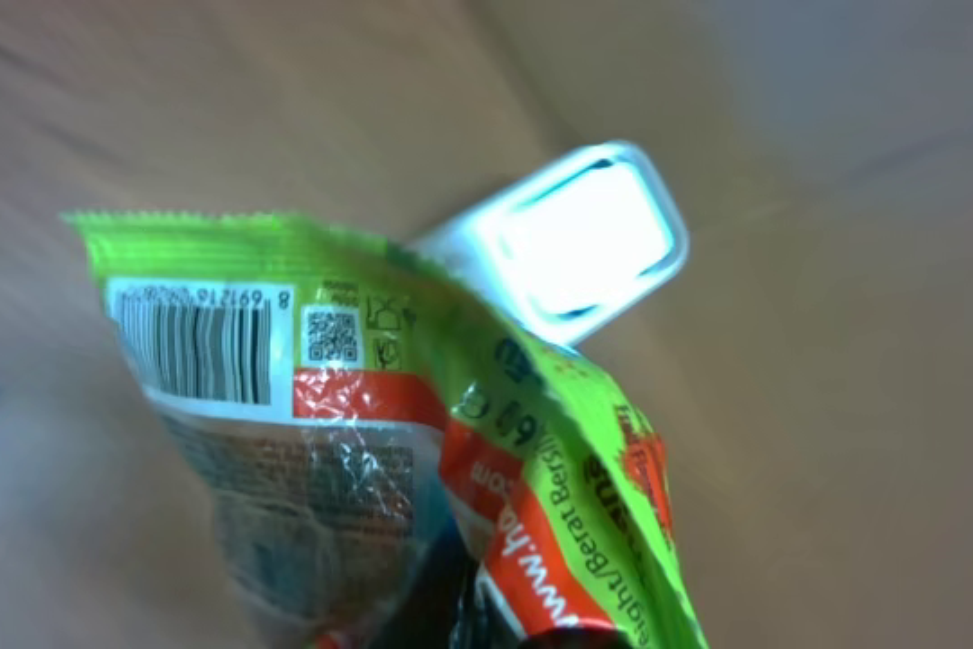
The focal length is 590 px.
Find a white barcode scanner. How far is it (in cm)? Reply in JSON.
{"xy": [572, 242], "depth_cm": 32.5}
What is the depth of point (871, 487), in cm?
47.3
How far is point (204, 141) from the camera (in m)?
0.297
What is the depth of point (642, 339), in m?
0.436
